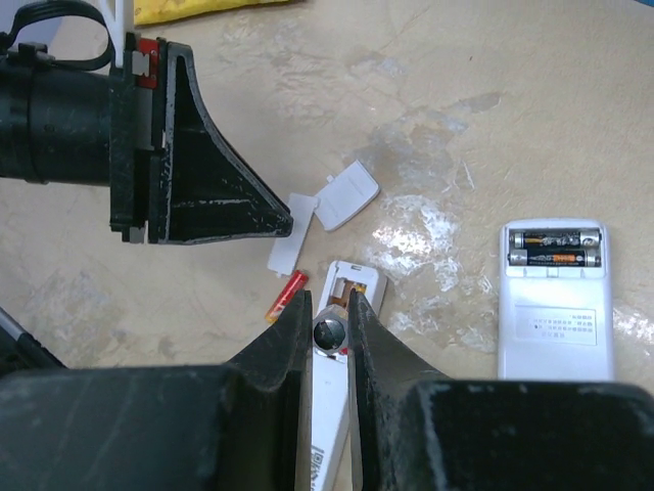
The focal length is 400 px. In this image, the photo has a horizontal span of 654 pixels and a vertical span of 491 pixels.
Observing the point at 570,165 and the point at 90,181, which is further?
the point at 570,165

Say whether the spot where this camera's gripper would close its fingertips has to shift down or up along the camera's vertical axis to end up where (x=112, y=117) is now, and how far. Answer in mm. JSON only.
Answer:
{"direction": "up", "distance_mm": 77}

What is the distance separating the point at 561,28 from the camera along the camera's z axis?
25.8 cm

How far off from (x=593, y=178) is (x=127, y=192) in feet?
0.83

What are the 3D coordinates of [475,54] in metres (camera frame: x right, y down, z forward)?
(0.098, -0.137, 0.278)

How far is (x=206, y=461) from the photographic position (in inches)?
1.41

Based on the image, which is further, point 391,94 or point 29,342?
point 29,342

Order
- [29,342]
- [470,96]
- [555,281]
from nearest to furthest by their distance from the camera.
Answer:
[555,281] → [470,96] → [29,342]

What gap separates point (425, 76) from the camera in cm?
29.0

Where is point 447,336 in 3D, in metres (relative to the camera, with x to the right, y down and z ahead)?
(0.068, 0.051, 0.245)

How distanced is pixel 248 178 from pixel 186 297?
0.507ft

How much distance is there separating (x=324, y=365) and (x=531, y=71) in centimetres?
23.2

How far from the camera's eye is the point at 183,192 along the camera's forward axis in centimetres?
21.3

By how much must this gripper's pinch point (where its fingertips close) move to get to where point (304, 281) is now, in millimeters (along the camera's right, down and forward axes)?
(-21, 4, 142)

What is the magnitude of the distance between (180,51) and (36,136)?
74 millimetres

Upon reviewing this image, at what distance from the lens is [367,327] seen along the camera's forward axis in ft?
0.36

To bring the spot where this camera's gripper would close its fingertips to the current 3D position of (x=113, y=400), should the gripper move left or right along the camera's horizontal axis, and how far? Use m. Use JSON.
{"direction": "left", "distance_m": 0.017}

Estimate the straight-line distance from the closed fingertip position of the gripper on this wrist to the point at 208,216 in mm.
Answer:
108

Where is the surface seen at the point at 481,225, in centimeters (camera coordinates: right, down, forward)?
(9.2, -1.6, 25.1)

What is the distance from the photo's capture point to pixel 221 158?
0.694 ft

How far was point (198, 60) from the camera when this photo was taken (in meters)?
0.39

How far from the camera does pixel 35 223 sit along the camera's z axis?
0.45 m

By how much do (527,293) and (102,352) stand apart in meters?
0.35

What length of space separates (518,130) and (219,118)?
25.3 centimetres

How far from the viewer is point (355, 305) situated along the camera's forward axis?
130mm

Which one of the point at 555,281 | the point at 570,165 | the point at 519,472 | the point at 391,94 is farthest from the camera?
the point at 391,94

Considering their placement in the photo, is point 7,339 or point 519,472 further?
point 7,339
